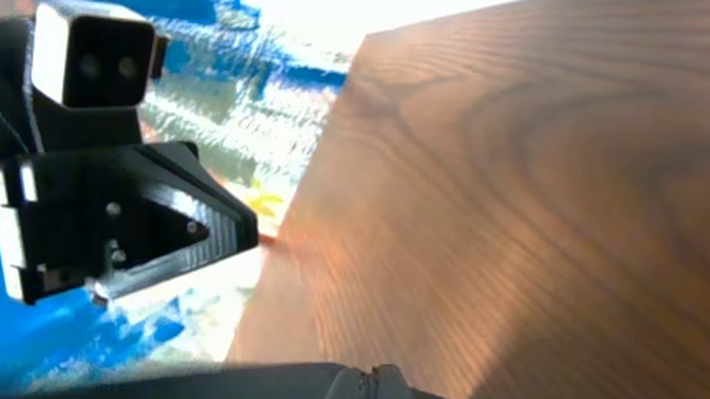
Seen from the camera, of the point at (368, 242) and the point at (502, 124) the further one is the point at (368, 242).
Comparing how far the point at (199, 174) and the point at (389, 70) are from the camera, the nearer is the point at (199, 174).
The point at (389, 70) and the point at (368, 242) sit about 26 cm from each other.
Looking through the camera, the point at (219, 229) is about 21 cm away.
